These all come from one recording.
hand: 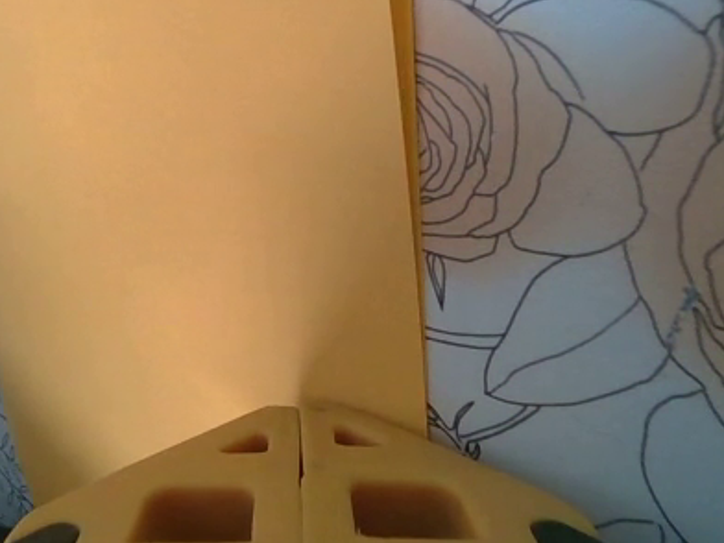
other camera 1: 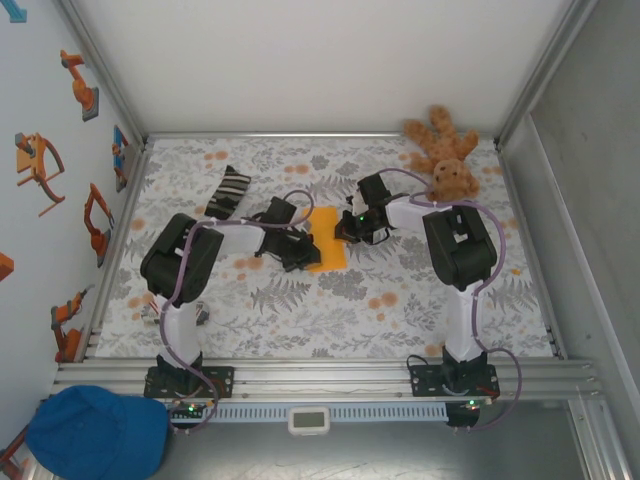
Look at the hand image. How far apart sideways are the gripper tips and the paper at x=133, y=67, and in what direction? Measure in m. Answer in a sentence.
Compared with the fingertips, the paper at x=133, y=67 sits off to the side by 0.022 m left.
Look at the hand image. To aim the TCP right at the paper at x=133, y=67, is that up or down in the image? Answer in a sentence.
Pointing the TCP at the paper at x=133, y=67 means moving it in the image up.
